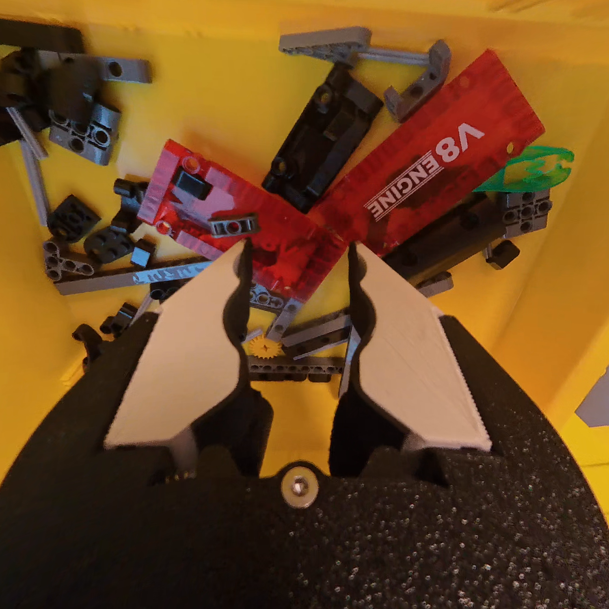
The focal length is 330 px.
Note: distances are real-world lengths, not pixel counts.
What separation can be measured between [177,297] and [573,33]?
0.147 m

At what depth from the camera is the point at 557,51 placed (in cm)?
11.4

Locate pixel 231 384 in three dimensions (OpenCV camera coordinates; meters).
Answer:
(-0.016, 0.017, 0.075)

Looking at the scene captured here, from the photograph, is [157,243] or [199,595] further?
[157,243]

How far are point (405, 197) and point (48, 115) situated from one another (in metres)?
0.153

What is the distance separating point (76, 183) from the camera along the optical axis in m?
0.147

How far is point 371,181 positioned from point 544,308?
12.1 centimetres

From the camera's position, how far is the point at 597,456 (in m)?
0.211

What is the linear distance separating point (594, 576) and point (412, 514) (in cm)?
2.6

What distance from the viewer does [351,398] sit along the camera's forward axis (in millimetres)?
78

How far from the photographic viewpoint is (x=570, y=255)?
0.522ft

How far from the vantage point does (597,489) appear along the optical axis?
0.639 ft

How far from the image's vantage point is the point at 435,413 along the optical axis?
7.0 centimetres

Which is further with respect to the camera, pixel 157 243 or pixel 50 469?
pixel 157 243

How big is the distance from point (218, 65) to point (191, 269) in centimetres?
9.2

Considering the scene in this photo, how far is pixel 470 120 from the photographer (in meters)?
0.127

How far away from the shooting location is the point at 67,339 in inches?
7.43

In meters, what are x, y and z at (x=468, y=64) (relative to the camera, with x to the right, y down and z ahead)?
(0.067, -0.099, 0.126)

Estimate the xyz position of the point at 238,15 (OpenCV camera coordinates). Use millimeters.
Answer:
(-21, -90, 95)

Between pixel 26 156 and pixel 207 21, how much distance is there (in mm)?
99
